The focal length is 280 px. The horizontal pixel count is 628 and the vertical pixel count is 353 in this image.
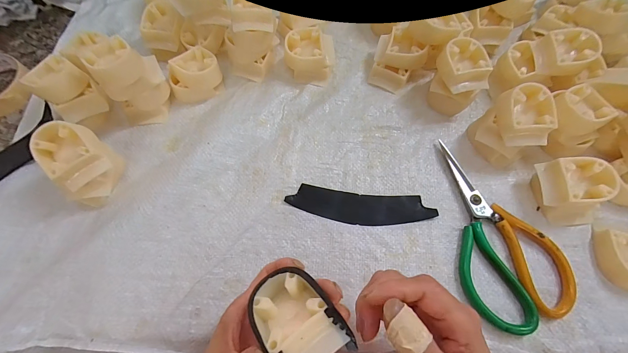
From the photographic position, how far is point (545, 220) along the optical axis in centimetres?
29.6

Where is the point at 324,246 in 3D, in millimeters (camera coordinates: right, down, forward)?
(11, 71, 288)

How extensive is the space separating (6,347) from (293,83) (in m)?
0.38

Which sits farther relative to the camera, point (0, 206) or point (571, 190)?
point (0, 206)

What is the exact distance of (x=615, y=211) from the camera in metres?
0.30

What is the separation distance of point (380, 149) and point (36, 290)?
1.188ft

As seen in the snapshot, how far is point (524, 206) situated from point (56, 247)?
480 mm

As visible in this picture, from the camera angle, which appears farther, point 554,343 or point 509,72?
point 509,72

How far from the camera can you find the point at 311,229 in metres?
0.29

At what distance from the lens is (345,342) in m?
0.16

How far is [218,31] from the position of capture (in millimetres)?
375

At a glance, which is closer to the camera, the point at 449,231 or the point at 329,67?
the point at 449,231

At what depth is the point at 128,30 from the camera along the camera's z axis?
408 millimetres

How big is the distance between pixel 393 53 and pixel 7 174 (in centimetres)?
46.2

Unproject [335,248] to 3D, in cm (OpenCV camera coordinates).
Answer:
(2.2, 7.3, 28.7)

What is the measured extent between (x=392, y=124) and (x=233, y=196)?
0.670ft

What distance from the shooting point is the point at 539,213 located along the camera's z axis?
11.77 inches

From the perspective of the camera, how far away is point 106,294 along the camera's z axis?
0.850ft

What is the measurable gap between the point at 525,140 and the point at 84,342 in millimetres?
465

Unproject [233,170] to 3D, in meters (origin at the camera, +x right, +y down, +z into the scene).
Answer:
(-0.091, -0.007, 0.320)

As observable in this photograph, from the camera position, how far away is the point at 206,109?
0.35 m
